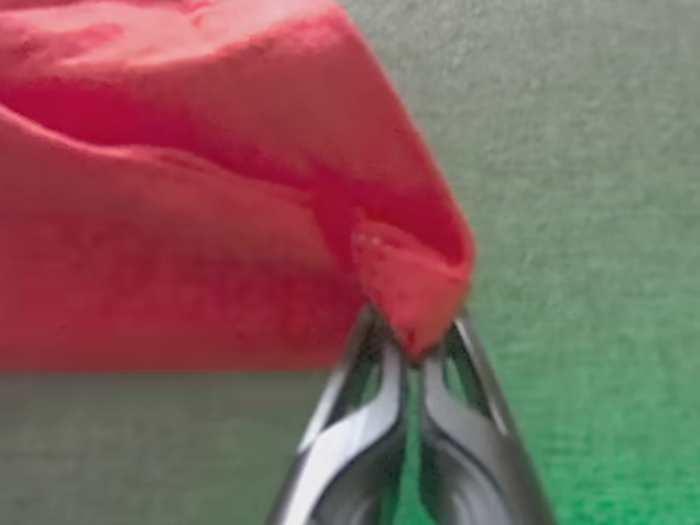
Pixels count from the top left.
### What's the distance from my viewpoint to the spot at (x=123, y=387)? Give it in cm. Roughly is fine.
roughly 11 cm

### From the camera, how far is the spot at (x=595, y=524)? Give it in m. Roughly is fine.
roughly 0.10 m

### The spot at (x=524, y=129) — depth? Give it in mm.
roughly 132 mm

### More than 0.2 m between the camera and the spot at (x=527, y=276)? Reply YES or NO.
NO

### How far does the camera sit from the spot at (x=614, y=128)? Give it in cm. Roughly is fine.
roughly 13 cm

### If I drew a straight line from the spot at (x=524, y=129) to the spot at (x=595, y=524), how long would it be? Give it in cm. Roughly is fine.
roughly 7 cm

